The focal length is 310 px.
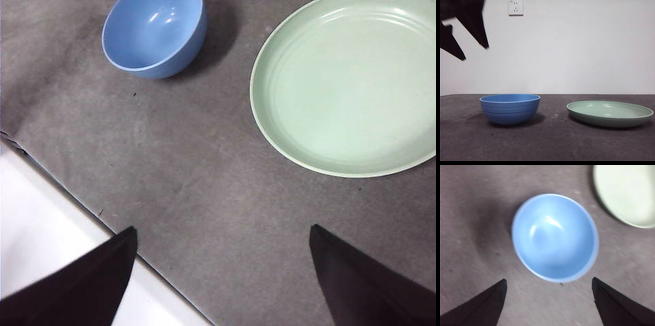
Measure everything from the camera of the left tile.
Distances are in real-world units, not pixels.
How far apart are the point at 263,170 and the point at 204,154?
71 millimetres

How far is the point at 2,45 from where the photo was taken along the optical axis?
0.550m

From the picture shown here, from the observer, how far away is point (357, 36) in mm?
320

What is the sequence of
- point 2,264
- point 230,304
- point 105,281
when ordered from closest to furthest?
1. point 105,281
2. point 230,304
3. point 2,264

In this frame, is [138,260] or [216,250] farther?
[138,260]

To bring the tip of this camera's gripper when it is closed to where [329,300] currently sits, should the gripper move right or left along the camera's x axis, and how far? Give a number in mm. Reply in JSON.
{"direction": "right", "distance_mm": 35}

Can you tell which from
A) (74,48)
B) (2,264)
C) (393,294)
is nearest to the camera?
(393,294)

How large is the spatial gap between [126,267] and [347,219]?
220mm

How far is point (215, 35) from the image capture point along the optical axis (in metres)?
0.389

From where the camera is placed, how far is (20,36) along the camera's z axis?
54.0 cm

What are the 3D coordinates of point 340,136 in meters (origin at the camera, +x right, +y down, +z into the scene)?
(0.113, -0.025, 0.297)

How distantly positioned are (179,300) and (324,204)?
170 millimetres

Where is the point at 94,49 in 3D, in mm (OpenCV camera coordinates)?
(-193, -168, 461)

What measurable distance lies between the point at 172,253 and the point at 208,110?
165mm

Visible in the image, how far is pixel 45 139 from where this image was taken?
0.440 m

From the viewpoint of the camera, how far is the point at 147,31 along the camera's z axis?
41.8 cm

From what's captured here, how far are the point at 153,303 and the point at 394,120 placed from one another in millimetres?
294

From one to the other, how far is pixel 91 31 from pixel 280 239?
42.2 centimetres

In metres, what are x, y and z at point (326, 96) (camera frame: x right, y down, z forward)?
(0.105, -0.067, 0.313)

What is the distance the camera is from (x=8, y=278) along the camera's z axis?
0.387 metres

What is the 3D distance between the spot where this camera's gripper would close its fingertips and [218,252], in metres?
0.193

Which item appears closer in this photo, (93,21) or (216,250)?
(216,250)

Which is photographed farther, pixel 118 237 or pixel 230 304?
pixel 230 304

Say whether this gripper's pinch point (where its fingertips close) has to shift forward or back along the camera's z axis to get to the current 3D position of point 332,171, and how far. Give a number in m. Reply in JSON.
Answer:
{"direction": "forward", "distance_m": 0.154}

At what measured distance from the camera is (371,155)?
28.3 cm

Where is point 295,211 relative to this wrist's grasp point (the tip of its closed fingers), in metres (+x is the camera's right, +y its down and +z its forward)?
(0.067, 0.018, 0.169)

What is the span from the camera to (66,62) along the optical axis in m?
0.474
